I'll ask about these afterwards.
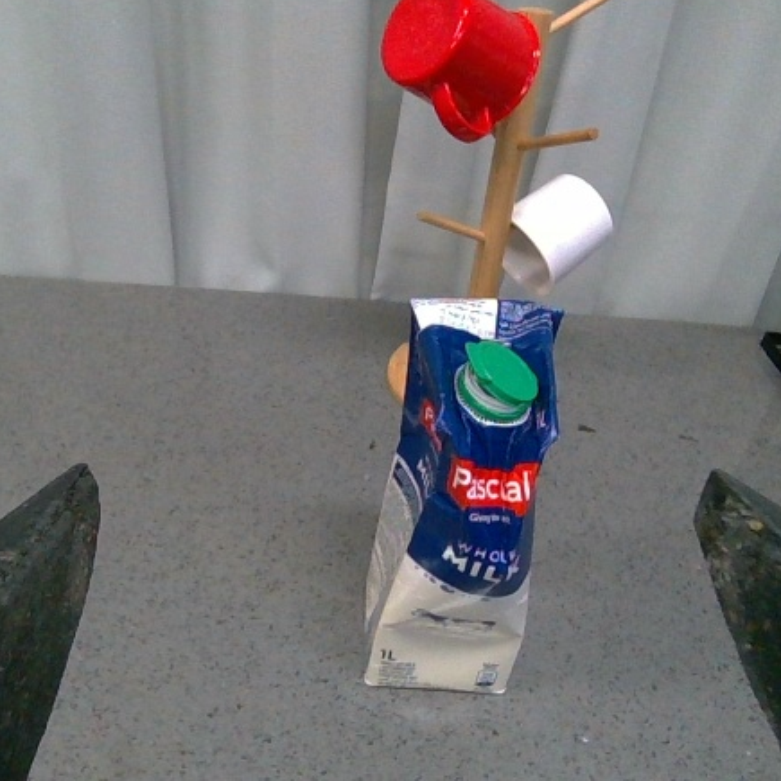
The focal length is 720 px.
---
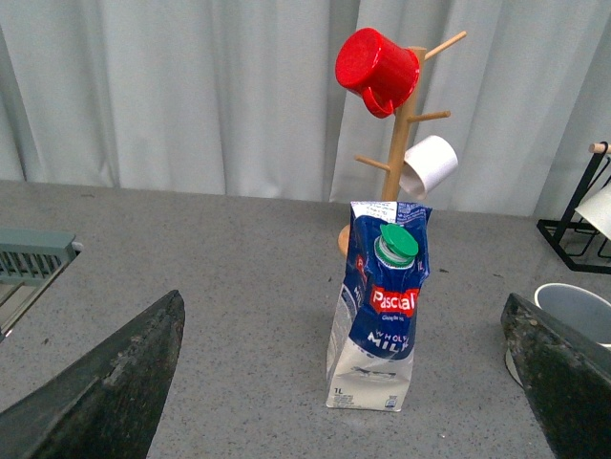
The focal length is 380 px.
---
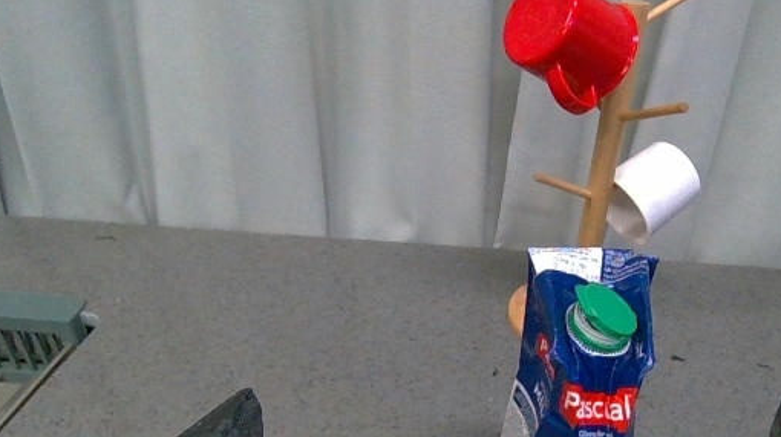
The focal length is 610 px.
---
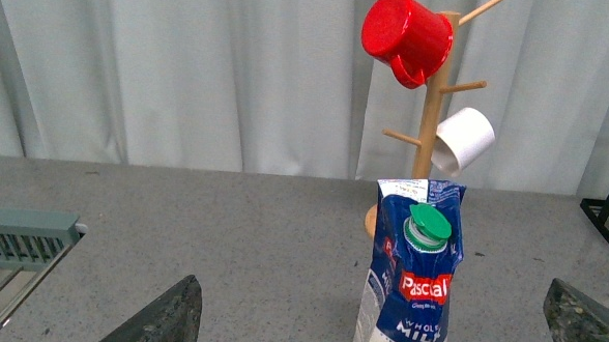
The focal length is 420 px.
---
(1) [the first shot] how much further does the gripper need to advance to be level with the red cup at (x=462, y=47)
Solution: Around 34.7 centimeters
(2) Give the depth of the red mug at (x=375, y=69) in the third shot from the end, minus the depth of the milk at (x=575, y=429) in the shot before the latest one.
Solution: 11.5 centimeters
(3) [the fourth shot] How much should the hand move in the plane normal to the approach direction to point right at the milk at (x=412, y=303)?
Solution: Right 4.5 centimeters, down 12.2 centimeters
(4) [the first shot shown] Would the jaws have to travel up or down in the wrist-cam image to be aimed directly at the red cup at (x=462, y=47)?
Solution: Up
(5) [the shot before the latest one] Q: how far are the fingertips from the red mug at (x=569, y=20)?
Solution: Around 35.4 centimeters
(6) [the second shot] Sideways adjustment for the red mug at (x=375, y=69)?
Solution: Right 6.3 centimeters
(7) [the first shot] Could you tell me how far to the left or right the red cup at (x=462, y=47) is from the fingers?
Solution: Right 6.5 centimeters
